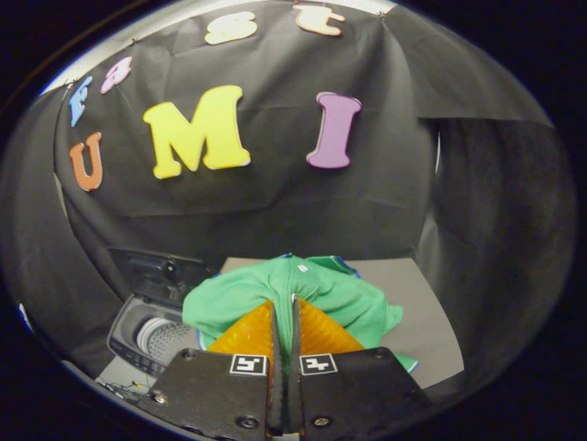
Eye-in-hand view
So how far away from us is the grey table @ (424,318) in this picture in mm? Format: JSON Answer: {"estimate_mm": 326}
Pick the farther one: the surface at (184,168) or the surface at (130,243). Format: JSON Answer: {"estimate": "surface at (130,243)"}
Now find how far the grey table @ (424,318) is from the surface at (410,326). In mm, please. Format: JSON Answer: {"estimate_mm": 47}
I want to know how far the surface at (405,220) is from the surface at (249,146). In mm, please. Format: JSON Answer: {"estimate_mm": 683}
Quick one: depth of the surface at (249,146) in mm? Format: JSON Answer: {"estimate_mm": 597}
i need the depth for the surface at (410,326)
In mm, please. Format: JSON Answer: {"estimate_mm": 314}
Checking: how far is the surface at (362,234) from my camera right now in mm? Format: JSON Answer: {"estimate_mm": 776}
